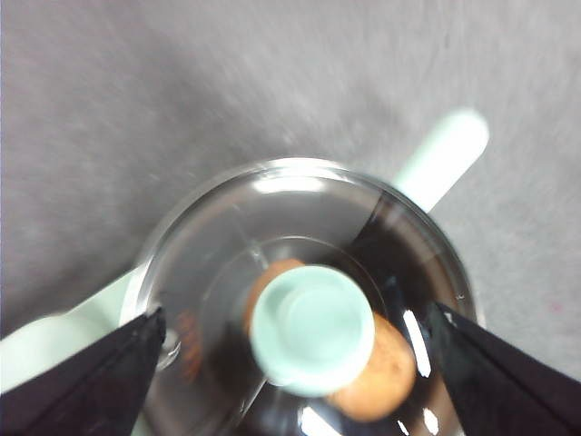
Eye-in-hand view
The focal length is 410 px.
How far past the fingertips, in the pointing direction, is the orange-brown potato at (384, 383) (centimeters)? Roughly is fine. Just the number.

5

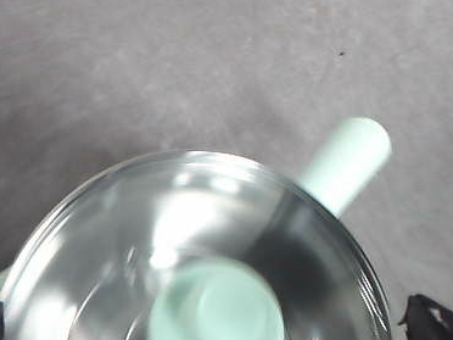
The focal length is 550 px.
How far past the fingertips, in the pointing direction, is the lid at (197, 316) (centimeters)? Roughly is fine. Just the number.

5

